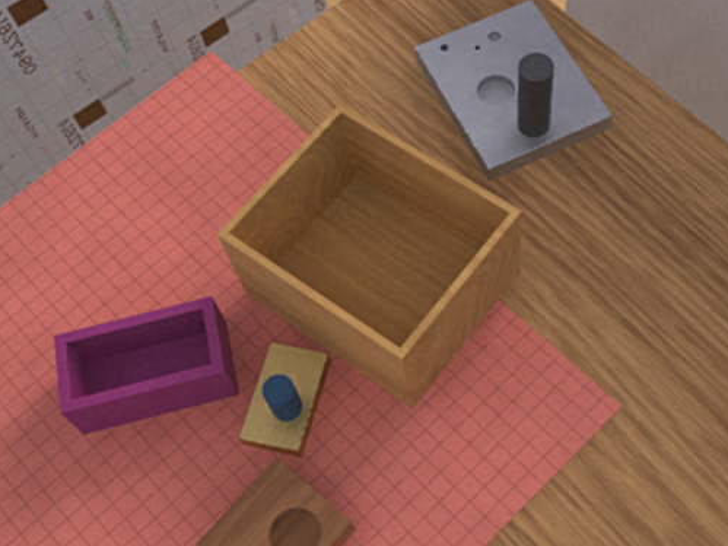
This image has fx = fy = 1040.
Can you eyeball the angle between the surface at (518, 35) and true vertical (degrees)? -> 90
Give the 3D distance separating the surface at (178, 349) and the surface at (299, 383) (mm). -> 88
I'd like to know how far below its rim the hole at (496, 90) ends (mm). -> 7
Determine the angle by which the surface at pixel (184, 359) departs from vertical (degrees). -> 90
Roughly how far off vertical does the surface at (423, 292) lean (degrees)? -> 90
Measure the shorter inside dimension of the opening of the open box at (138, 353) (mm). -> 40
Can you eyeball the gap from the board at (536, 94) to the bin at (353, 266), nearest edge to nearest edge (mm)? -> 49
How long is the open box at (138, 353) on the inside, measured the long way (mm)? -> 87
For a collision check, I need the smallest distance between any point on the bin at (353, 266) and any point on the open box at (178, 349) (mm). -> 24
